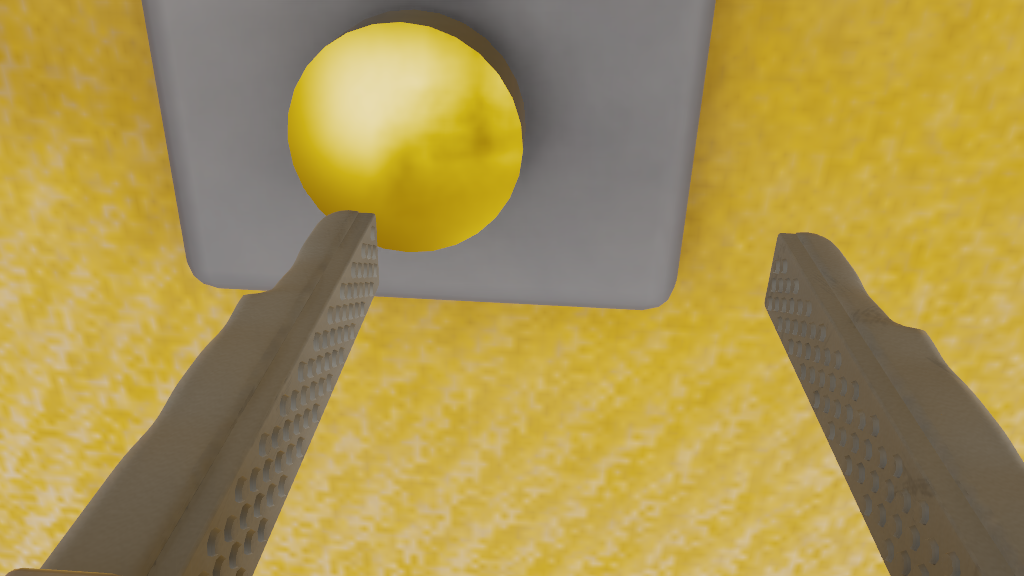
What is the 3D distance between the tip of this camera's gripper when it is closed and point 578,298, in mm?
72

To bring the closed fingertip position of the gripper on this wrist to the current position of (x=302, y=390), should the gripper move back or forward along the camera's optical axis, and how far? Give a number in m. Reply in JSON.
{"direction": "back", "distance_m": 0.049}

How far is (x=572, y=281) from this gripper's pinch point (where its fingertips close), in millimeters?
68

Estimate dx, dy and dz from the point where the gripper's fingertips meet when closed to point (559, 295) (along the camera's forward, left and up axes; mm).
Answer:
(71, -1, -8)

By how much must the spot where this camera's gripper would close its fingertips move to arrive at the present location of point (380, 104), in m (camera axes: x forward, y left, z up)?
(0.016, 0.043, 0.036)

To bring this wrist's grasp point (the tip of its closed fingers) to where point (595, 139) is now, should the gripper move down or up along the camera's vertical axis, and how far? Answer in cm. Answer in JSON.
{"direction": "up", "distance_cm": 3.4}

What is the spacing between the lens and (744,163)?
24.1cm

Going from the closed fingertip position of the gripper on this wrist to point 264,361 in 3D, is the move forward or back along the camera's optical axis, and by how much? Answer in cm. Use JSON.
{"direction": "back", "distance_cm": 5.5}

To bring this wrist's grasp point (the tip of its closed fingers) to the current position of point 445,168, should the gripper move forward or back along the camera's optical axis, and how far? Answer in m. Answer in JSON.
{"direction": "forward", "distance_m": 0.022}

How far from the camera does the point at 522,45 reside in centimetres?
20.5

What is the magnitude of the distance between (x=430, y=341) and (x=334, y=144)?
102mm

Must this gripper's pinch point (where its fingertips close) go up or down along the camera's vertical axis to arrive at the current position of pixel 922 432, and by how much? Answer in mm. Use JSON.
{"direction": "down", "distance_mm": 25}

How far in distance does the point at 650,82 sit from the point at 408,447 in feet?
0.529

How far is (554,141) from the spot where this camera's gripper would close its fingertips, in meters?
0.059

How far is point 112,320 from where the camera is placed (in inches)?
10.97

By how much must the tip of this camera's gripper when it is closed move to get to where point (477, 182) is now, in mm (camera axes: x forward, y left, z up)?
(25, 21, 19)

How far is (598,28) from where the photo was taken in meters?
0.202

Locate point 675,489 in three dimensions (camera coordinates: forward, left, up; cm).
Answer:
(30.0, -6.1, -7.5)

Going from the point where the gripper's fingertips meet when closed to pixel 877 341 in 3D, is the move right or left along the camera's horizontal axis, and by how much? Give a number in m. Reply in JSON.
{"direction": "right", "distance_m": 0.043}

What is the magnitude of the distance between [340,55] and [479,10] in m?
0.041
